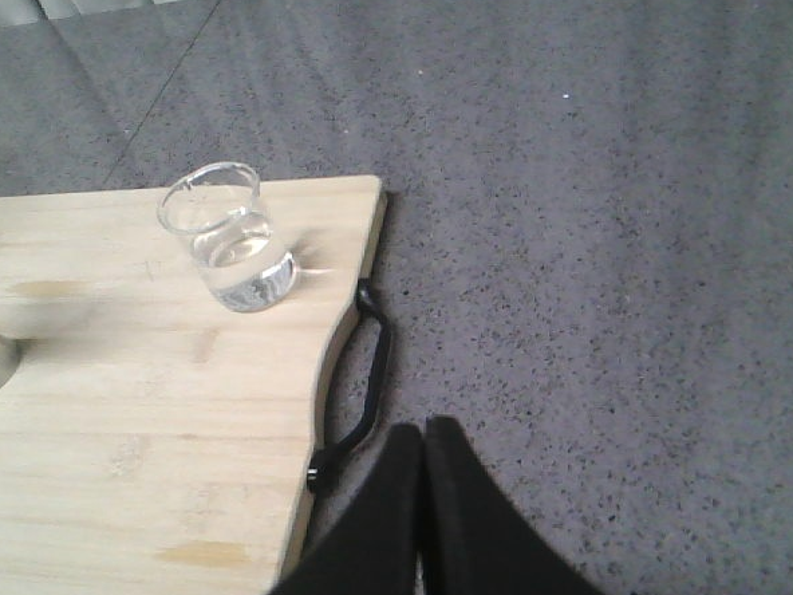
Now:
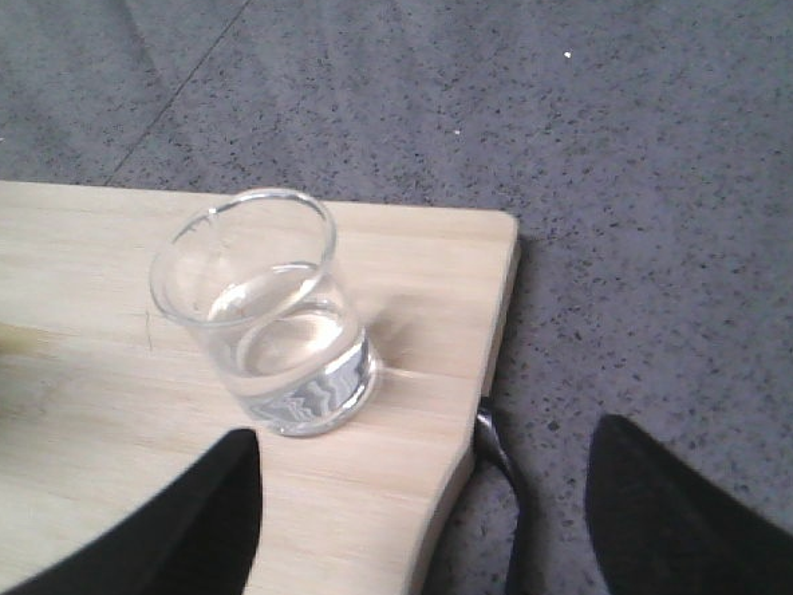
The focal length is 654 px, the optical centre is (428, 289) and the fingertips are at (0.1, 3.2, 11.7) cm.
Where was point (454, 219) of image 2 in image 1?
[341, 183]
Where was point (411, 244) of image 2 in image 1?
[315, 200]
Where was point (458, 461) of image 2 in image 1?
[346, 309]
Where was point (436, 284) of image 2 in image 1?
[331, 221]
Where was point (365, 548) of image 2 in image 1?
[292, 357]
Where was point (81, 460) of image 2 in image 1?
[118, 344]
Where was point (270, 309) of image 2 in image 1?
[228, 231]
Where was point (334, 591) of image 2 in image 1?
[276, 377]
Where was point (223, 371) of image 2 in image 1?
[203, 268]
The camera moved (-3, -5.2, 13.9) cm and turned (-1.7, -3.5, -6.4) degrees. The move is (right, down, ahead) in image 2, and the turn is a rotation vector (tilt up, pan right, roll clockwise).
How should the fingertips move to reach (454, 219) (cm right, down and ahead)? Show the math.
In image 1: (341, 183)
Lens distortion: small
Corrected for the turn = (341, 183) rotated by (1.7, 3.5, 6.4) degrees = (394, 157)
Disparity in y = 157 - 219 = -62 px
Pixels from centre = 157 - 289 = -132 px
Depth = (focal length * move down - pixels from centre * move ahead) / disparity = (654 * (-5.2) - (-132) * 13.9) / (-62) = (-3400.8 - (-1834.8)) / (-62) = -1566 / (-62) = 25.3 cm
Right of the camera = (x - centre x) * depth / focal length = (454 - 428) * 25.3 / 654 = 1.0 cm
Down from the camera = (y - centre y) * depth / focal length = (219 - 289) * 25.3 / 654 = -2.7 cm
Offset = (right, down, depth) - fingertips = (1.0, -2.7, 25.3) - (0.1, 3.2, 11.7) = (0.9, -5.9, 13.6) cm
Would closing now pinch that exact spot? no
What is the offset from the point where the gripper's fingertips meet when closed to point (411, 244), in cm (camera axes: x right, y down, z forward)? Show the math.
In image 1: (315, 200)
Lens distortion: small
Corrected for the turn = (315, 200) rotated by (1.7, 3.5, 6.4) degrees = (367, 171)
Disparity in y = 171 - 244 = -73 px
Pixels from centre = 171 - 289 = -118 px
Depth = (focal length * move down - pixels from centre * move ahead) / disparity = (654 * (-5.2) - (-118) * 13.9) / (-73) = (-3400.8 - (-1640.2)) / (-73) = -1760.6 / (-73) = 24.1 cm
Right of the camera = (x - centre x) * depth / focal length = (411 - 428) * 24.1 / 654 = -0.6 cm
Down from the camera = (y - centre y) * depth / focal length = (244 - 289) * 24.1 / 654 = -1.7 cm
Offset = (right, down, depth) - fingertips = (-0.6, -1.7, 24.1) - (0.1, 3.2, 11.7) = (-0.7, -4.9, 12.4) cm
Would closing now pinch that exact spot? no
